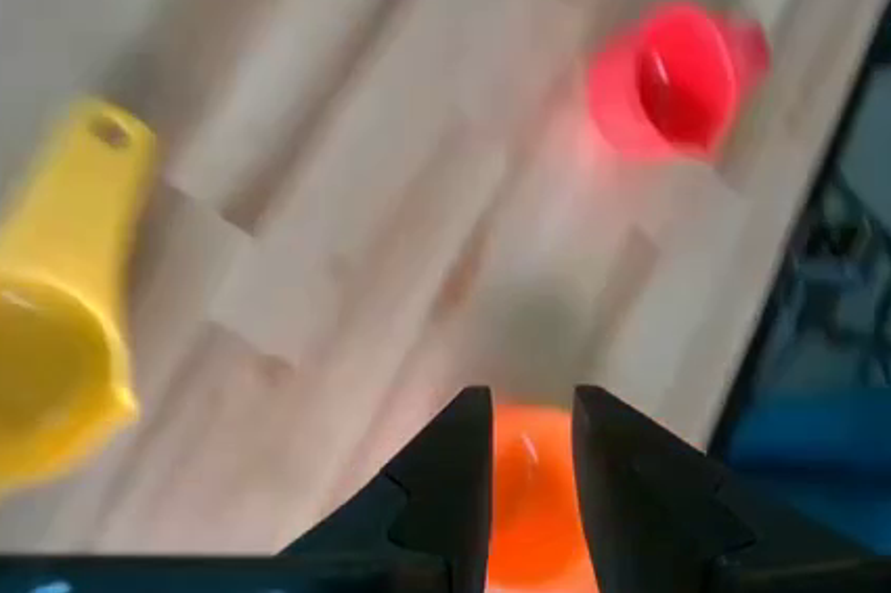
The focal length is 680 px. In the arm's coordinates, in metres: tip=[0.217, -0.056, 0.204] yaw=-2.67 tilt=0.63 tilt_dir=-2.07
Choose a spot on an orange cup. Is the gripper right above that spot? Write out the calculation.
Orange cup: at (529, 529)
Going straight down, the gripper lands at: (241, 344)
Gap right in the image ≈ 0.138 m
Gap up in the image ≈ -0.099 m
Image right, in the arm's axes = (cos(yaw), sin(yaw)) = (cos(-2.67), sin(-2.67)) = (-0.891, -0.454)
Image up, in the arm's axes = (-sin(yaw), cos(yaw)) = (0.454, -0.891)
Move = gap right * image right + gap up * image up = 0.138 * (-0.891, -0.454) + (-0.099) * (0.454, -0.891) = (-0.168, 0.026) m
New position = tip + move = (0.217, -0.056) + (-0.168, 0.026) = (0.049, -0.030) m
Length of the move = sqrt((-0.168)^2 + 0.026^2) = 0.170 m
Lined up (within 0.02 m)? 0.170 >= 0.02, so no
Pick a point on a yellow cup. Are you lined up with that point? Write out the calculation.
Yellow cup: at (1, 346)
Going straight down, the gripper lands at: (241, 344)
Gap right in the image ≈ -0.088 m
Gap up in the image ≈ 0.003 m
Image right, in the arm's axes = (cos(yaw), sin(yaw)) = (cos(-2.67), sin(-2.67)) = (-0.891, -0.454)
Image up, in the arm's axes = (-sin(yaw), cos(yaw)) = (0.454, -0.891)
Move = gap right * image right + gap up * image up = -0.088 * (-0.891, -0.454) + 0.003 * (0.454, -0.891) = (0.080, 0.037) m
New position = tip + move = (0.217, -0.056) + (0.080, 0.037) = (0.297, -0.019) m
Length of the move = sqrt(0.080^2 + 0.037^2) = 0.088 m
Lined up (within 0.02 m)? 0.088 >= 0.02, so no
